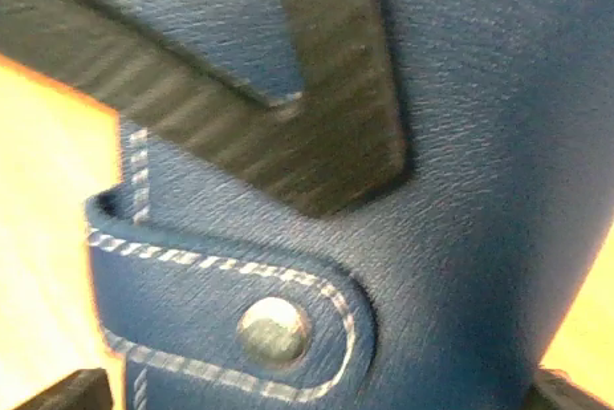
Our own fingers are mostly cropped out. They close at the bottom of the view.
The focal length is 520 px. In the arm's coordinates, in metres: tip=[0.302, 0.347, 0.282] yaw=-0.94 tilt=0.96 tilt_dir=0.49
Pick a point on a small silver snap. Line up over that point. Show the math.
Small silver snap: pixel (272, 327)
Going straight down, the gripper lands at: (311, 396)
Gap right in the picture ≈ -0.011 m
Gap up in the picture ≈ 0.004 m
Picture right, in the arm's axes = (cos(yaw), sin(yaw)) = (cos(-0.94), sin(-0.94)) = (0.590, -0.808)
Picture up, in the arm's axes = (-sin(yaw), cos(yaw)) = (0.808, 0.590)
Move = gap right * picture right + gap up * picture up = -0.011 * (0.590, -0.808) + 0.004 * (0.808, 0.590) = (-0.003, 0.011) m
Target = tip + move = (0.302, 0.347) + (-0.003, 0.011) = (0.299, 0.358) m
Length of the move = sqrt((-0.003)^2 + 0.011^2) = 0.011 m
Lined up before the move (within 0.02 m)? 0.011 < 0.02, so yes
